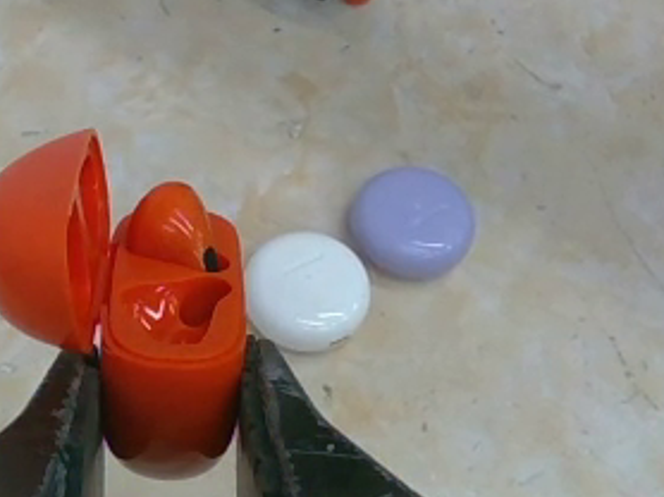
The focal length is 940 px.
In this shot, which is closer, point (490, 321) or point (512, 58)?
point (490, 321)

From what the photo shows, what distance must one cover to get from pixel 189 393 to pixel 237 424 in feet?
0.06

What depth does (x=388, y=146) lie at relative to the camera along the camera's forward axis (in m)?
0.43

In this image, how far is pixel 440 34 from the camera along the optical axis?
470mm

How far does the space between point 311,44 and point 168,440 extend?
0.35m

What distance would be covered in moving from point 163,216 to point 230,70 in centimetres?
31.1

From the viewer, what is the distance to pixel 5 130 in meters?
0.40

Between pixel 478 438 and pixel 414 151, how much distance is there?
134 mm

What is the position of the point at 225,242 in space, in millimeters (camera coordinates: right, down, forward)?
(-17, -1, 147)

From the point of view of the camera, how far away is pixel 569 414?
1.205 feet

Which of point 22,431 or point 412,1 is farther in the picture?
point 412,1

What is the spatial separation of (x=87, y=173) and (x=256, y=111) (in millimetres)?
298

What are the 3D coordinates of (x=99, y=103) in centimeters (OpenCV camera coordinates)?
(-10.7, -6.6, 41.8)

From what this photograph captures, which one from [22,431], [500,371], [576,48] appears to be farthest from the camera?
[576,48]

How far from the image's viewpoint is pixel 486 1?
1.598ft

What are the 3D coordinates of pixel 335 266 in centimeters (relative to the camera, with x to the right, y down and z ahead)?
(0.0, 0.7, 36.3)

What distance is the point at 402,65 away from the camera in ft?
1.49

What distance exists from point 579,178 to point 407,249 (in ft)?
0.33

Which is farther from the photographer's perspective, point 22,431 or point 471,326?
point 471,326

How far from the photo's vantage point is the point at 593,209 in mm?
422

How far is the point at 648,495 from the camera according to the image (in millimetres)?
354

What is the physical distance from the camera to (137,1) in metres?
0.46

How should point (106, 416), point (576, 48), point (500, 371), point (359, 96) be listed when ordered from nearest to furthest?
point (106, 416) < point (500, 371) < point (359, 96) < point (576, 48)
